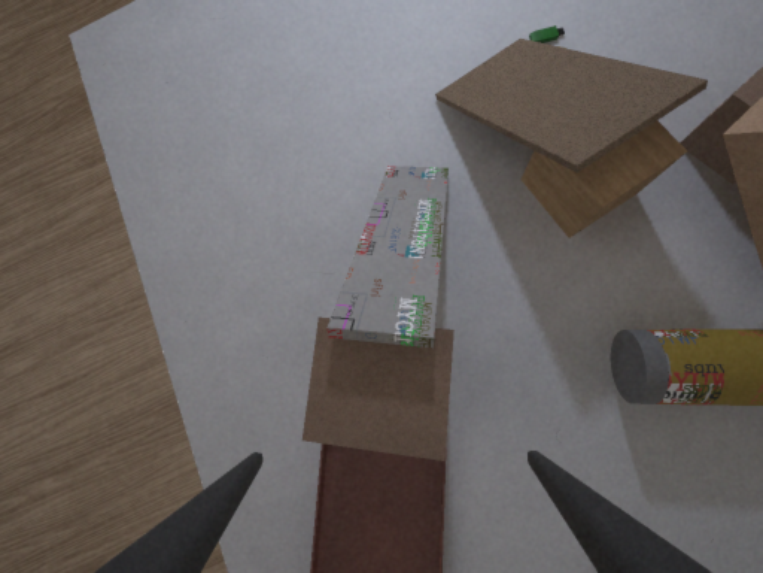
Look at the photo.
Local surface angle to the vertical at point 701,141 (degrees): 0
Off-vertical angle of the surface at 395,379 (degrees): 90
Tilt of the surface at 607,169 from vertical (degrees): 90
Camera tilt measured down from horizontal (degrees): 76
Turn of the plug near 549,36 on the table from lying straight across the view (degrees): 10
